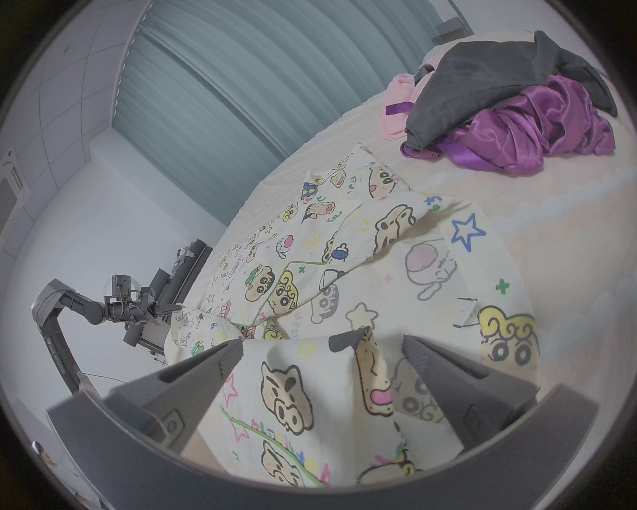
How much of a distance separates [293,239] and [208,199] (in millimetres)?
2371

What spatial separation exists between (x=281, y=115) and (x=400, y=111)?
139.2 cm

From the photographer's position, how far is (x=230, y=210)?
212.2cm

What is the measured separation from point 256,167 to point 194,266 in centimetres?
149.4

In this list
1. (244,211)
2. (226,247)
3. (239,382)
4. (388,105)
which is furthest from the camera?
(244,211)

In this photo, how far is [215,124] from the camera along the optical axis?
48.28 inches

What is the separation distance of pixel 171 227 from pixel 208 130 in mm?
1384

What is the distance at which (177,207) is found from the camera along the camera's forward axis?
1919mm

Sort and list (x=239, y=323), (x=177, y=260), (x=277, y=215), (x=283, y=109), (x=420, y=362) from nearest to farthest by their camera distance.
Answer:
1. (x=420, y=362)
2. (x=239, y=323)
3. (x=277, y=215)
4. (x=283, y=109)
5. (x=177, y=260)

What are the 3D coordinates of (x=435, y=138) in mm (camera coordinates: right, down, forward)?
(125, -124, 139)

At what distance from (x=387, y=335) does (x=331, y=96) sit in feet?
5.079

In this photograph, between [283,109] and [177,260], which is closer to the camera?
[283,109]

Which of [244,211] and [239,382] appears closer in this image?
[239,382]

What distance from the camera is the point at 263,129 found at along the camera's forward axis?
1.291m

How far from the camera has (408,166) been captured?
7.16 inches

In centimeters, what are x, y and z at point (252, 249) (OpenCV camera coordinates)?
(-13.9, -1.3, 35.4)

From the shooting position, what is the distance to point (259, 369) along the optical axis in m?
0.101

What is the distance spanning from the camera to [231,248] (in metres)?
0.533

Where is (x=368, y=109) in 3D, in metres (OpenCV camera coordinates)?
(0.205, -0.592, 0.556)

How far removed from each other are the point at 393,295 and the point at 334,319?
0.050m

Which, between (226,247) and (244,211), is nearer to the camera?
(226,247)

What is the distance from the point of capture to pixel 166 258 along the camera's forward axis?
6.015 ft

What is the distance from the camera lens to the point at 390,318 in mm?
102
